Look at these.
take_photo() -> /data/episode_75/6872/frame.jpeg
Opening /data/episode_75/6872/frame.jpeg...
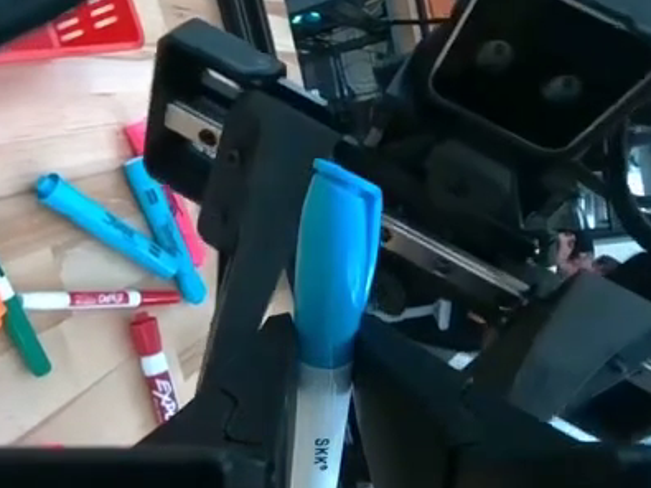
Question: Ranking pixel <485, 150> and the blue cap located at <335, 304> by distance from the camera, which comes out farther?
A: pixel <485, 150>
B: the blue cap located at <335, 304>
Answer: A

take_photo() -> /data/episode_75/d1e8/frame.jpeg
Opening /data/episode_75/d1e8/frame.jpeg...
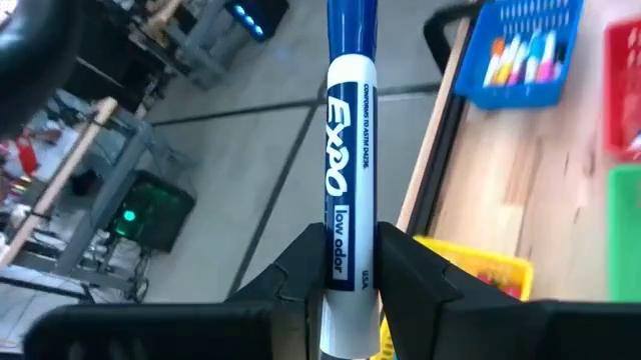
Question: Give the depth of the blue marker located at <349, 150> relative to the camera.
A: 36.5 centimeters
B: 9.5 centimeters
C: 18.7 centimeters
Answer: B

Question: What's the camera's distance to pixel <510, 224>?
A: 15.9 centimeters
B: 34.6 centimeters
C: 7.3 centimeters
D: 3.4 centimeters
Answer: B

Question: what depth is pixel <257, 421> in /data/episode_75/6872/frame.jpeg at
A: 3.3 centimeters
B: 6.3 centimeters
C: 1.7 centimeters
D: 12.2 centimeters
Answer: B

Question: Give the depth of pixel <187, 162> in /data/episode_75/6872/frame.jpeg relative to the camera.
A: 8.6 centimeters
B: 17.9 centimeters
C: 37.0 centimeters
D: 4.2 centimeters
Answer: B

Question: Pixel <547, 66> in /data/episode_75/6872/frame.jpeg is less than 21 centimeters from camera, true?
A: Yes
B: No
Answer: A

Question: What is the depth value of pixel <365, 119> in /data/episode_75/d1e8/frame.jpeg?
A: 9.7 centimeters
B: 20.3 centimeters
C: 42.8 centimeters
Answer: A

